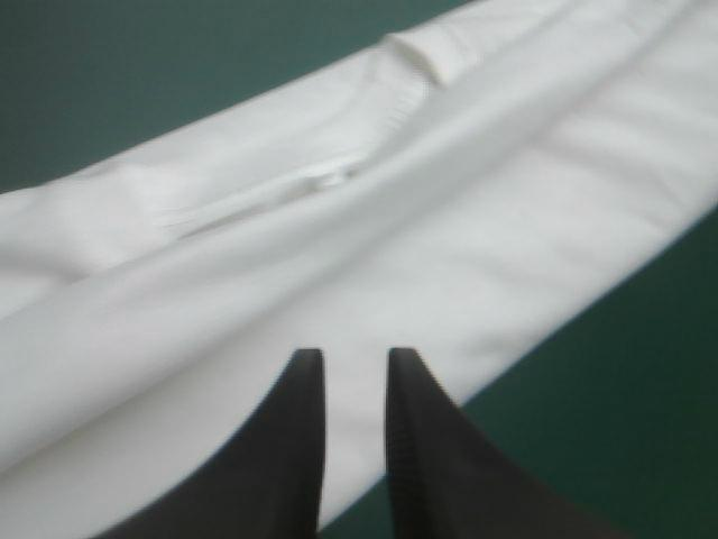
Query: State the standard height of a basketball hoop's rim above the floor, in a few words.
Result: 10 feet (about 3.05 m)
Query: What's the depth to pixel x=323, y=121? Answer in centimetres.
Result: 24.1
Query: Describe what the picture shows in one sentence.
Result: A piece of plain white fabric, possibly a garment, lies folded diagonally across a dark green surface below a black gripper.
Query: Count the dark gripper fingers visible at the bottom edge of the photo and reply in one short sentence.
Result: There are two dark gripper fingers.
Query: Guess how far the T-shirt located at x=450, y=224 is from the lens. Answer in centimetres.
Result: 25.3
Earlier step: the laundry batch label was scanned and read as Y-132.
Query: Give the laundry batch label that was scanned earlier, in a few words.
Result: Batch label Y-132
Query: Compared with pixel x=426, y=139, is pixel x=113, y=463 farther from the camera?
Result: No
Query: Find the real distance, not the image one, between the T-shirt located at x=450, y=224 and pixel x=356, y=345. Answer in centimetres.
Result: 7.1
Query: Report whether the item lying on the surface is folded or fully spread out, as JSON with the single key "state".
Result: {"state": "folded"}
